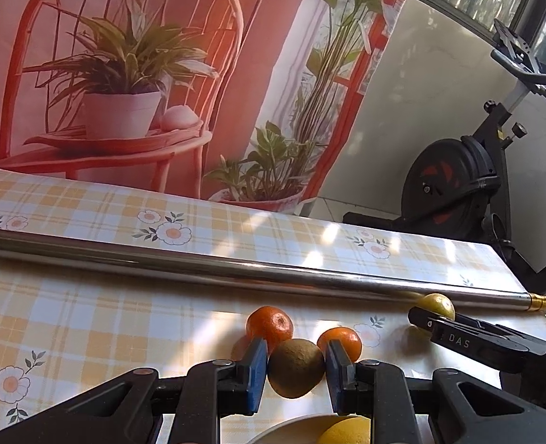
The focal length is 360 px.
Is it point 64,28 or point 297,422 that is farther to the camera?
point 64,28

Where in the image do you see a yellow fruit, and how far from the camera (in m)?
(437,305), 0.325 m

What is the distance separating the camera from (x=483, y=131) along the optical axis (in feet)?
3.629

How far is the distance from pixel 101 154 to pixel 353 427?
559 mm

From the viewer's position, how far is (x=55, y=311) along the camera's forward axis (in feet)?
0.819

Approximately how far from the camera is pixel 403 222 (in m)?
1.424

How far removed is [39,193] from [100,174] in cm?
22.0

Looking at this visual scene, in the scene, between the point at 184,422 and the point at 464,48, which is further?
the point at 464,48

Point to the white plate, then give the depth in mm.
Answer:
(272,434), 199 mm

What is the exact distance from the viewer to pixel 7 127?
16.23 inches

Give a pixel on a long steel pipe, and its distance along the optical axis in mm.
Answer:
(205, 268), 314 mm

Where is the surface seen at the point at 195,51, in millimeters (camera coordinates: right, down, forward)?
(-136, -297, 561)

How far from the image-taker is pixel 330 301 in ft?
1.181

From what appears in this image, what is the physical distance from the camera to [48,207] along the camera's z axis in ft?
1.144

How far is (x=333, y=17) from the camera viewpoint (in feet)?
2.348

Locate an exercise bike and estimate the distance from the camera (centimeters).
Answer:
[469, 187], 109.9 centimeters

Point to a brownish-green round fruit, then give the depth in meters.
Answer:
(296, 376), 0.123 meters

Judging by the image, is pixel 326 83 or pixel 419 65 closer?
pixel 326 83

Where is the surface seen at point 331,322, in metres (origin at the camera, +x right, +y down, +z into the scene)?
(0.057, 0.098, 0.338)

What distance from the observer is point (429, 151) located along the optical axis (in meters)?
1.364

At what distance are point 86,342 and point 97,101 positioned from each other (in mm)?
403

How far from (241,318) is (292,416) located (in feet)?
0.326
